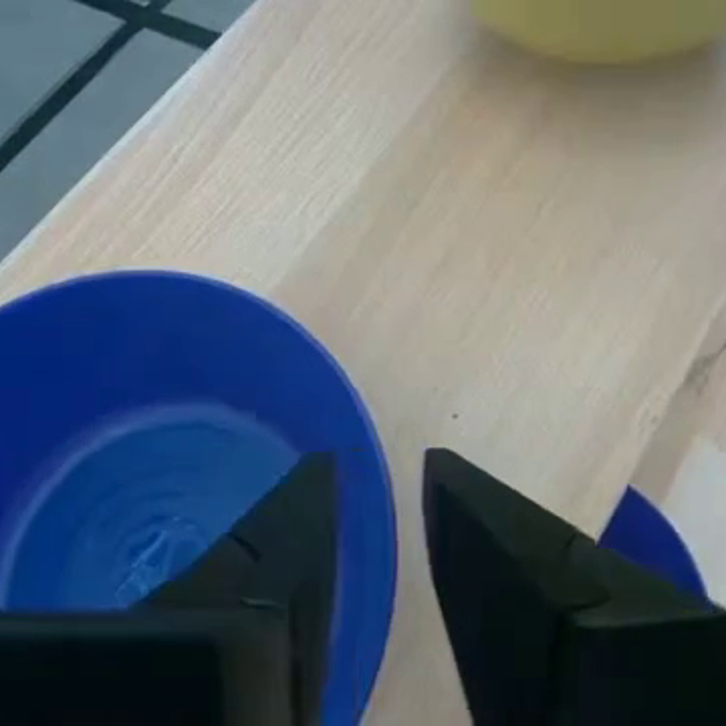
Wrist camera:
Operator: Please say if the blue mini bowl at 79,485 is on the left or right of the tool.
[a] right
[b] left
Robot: b
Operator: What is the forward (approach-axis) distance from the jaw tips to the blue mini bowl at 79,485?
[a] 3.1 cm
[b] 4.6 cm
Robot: b
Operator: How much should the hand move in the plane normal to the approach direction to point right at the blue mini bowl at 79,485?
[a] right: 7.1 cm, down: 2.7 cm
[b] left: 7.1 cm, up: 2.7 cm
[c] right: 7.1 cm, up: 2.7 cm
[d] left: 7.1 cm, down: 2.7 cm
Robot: d
